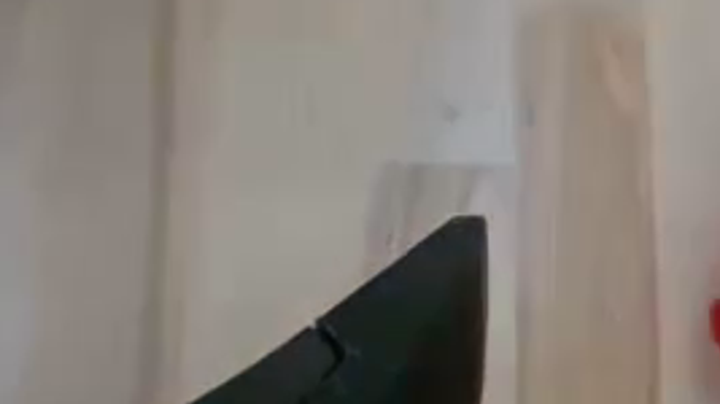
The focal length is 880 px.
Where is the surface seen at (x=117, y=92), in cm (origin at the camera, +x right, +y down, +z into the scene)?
(-7.2, -3.4, 28.6)

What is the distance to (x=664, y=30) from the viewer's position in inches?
11.45

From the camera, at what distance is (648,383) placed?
0.280 meters

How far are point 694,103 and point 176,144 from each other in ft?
0.561

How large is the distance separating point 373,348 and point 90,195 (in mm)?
225

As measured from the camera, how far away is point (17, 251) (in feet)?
0.921

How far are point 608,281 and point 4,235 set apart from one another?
18.3 centimetres

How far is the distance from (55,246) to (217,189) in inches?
1.86

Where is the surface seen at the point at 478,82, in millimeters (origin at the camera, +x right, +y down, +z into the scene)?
(40, -40, 288)

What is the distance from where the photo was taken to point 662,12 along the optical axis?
292mm

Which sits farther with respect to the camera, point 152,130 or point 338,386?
point 152,130

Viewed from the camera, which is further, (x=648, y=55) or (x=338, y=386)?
(x=648, y=55)

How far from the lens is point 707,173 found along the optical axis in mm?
286

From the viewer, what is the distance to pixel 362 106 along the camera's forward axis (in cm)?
28.7

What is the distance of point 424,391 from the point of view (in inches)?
2.93

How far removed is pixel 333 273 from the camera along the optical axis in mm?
281

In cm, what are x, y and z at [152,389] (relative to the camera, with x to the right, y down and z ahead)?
(-5.7, 5.3, 27.8)

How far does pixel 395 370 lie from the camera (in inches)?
2.72

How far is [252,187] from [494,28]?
3.70 inches

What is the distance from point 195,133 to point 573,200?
0.122 m
